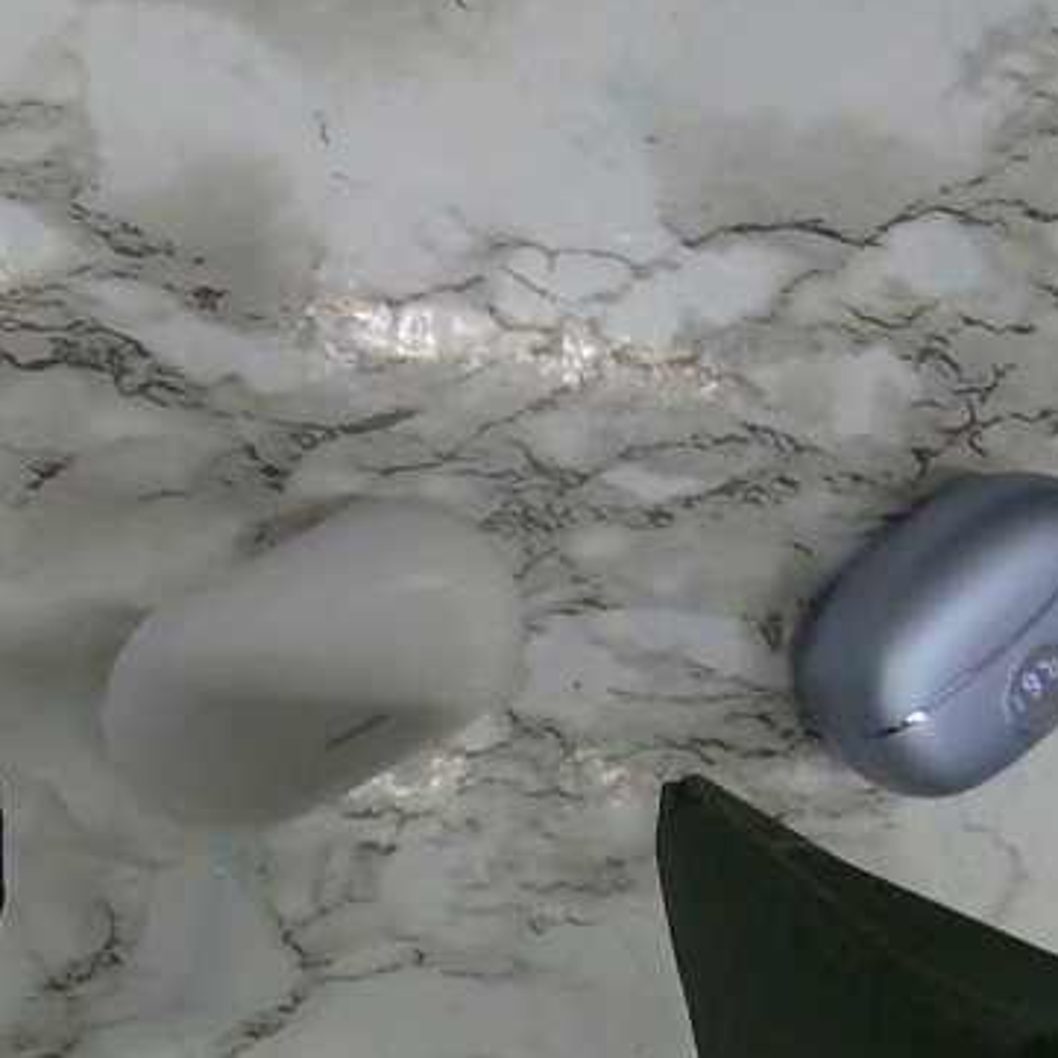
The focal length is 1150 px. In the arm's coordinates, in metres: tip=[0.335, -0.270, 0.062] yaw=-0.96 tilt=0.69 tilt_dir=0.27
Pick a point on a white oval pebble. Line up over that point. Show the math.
White oval pebble: pixel (315, 660)
Where the gripper would land: (296, 751)
Offset right in the image ≈ 0.003 m
Offset up in the image ≈ 0.014 m
Image right, in the arm's axes = (cos(yaw), sin(yaw)) = (cos(-0.96), sin(-0.96)) = (0.574, -0.819)
Image up, in the arm's axes = (-sin(yaw), cos(yaw)) = (0.819, 0.574)
Move = offset right * image right + offset up * image up = 0.003 * (0.574, -0.819) + 0.014 * (0.819, 0.574) = (0.013, 0.006) m
Target = tip + move = (0.335, -0.270) + (0.013, 0.006) = (0.348, -0.264) m
Distance to move = sqrt(0.013^2 + 0.006^2) = 0.014 m
Lined up before the move (within 0.02 m)? 0.014 < 0.02, so yes
